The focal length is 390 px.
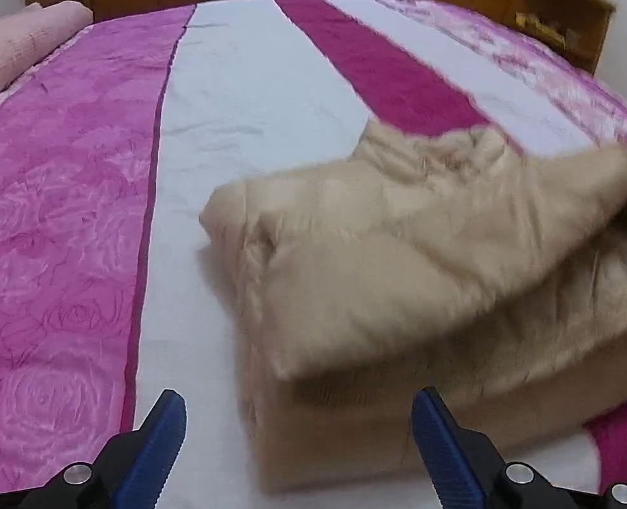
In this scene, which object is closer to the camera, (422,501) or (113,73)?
(422,501)

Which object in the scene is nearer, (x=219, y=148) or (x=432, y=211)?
(x=432, y=211)

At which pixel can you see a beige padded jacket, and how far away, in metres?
[459, 289], 0.137 metres

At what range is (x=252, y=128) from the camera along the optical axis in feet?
1.473

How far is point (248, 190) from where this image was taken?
26.3cm

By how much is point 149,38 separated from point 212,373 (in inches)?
37.10

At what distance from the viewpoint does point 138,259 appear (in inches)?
11.77

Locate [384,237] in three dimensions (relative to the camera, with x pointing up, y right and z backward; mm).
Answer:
(7, 28, -153)

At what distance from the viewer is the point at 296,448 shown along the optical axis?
0.506ft

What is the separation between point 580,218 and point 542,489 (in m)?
0.131

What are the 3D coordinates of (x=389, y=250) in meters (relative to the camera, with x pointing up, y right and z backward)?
(0.002, 0.029, -0.147)

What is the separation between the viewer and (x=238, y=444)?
193 millimetres

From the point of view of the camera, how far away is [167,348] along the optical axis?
0.237 m

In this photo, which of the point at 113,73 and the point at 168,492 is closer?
the point at 168,492

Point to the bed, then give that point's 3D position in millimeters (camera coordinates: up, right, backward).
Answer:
(45, 277), at (-14, -230, -283)

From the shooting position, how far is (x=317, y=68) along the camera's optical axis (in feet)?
1.980

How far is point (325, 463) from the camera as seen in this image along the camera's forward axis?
0.528 feet

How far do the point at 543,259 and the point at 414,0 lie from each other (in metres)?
1.689

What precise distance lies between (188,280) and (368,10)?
1.169 meters
